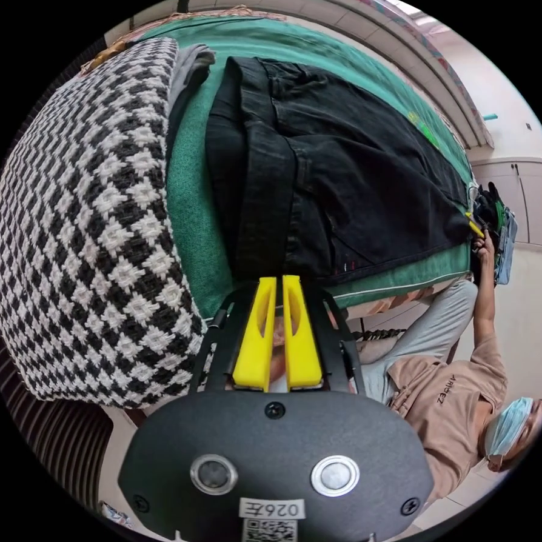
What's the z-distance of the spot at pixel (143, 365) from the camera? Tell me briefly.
It's 131mm away.

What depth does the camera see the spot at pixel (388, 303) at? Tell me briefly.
Roughly 414mm.

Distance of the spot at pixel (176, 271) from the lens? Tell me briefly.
Around 160mm.

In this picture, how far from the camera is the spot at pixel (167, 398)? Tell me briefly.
About 156mm from the camera.

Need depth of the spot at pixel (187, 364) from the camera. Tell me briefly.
About 162mm.

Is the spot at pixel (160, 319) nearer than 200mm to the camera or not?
Yes.

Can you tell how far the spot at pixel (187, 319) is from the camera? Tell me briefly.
Looks like 166mm.

